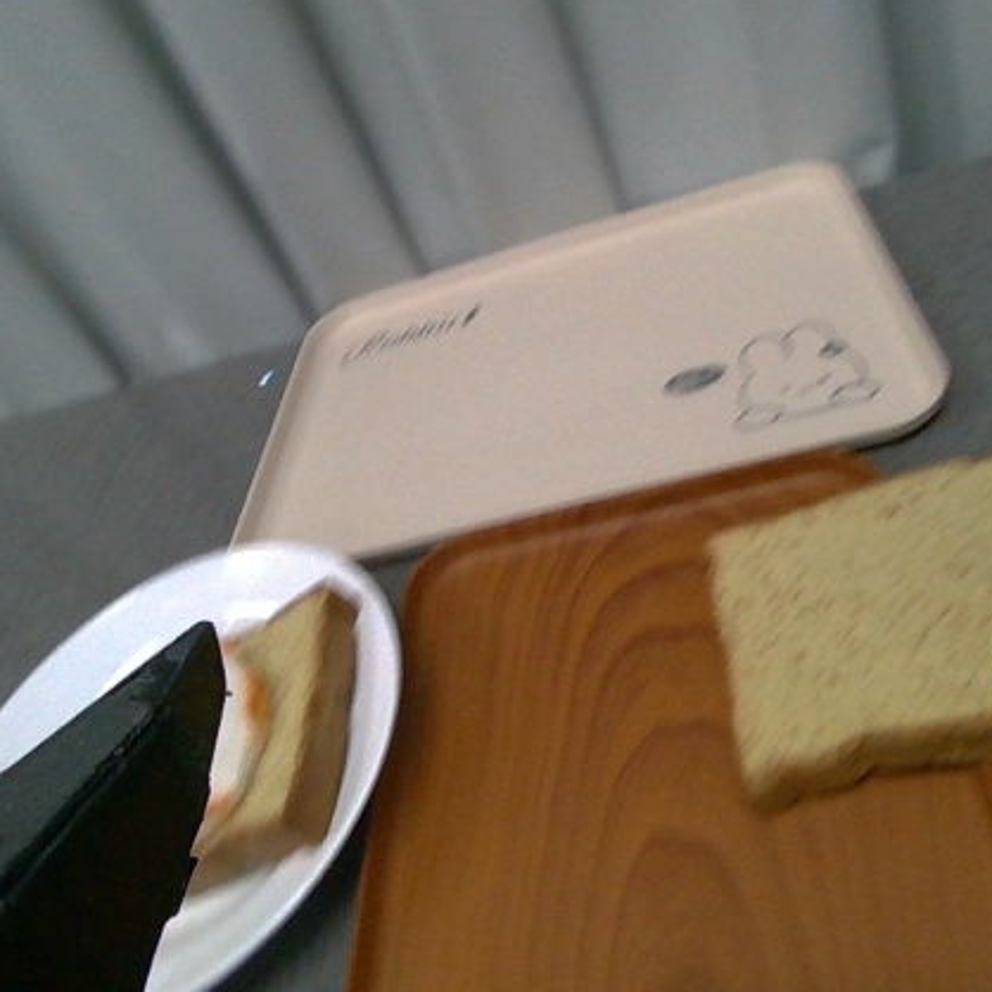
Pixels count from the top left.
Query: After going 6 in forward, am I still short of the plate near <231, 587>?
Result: Yes.
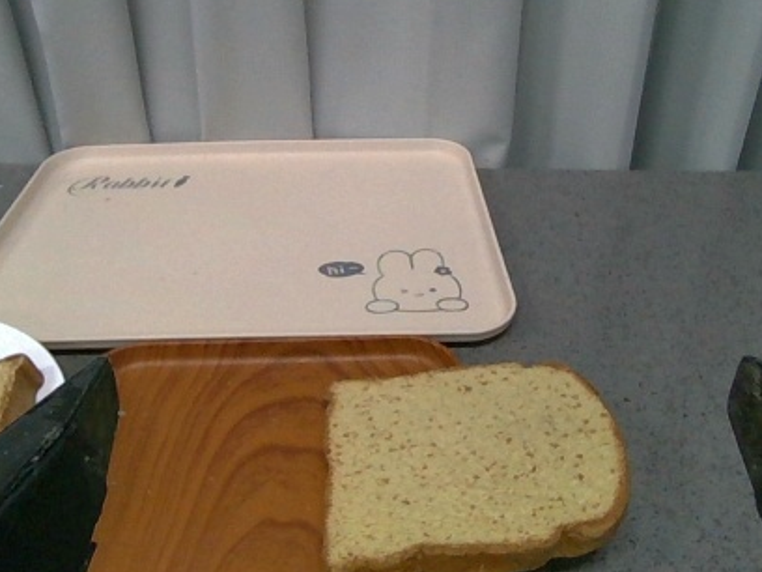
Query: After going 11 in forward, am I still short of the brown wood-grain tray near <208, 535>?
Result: No.
